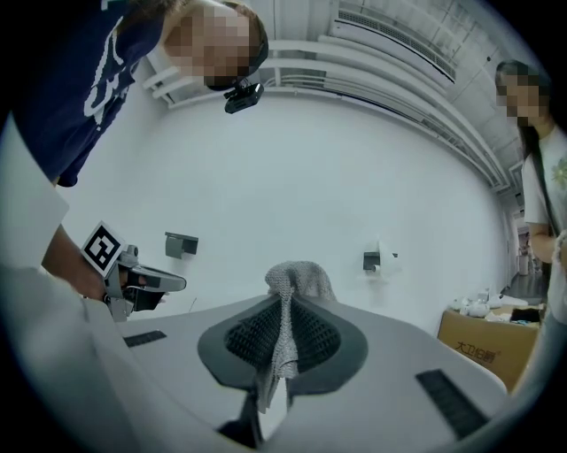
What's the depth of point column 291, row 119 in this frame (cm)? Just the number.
96.3
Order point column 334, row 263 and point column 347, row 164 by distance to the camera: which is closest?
point column 334, row 263
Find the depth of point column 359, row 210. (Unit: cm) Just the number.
79.3
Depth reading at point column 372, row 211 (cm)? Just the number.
79.1
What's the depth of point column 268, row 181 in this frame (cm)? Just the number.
83.3
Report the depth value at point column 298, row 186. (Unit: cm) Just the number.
82.6
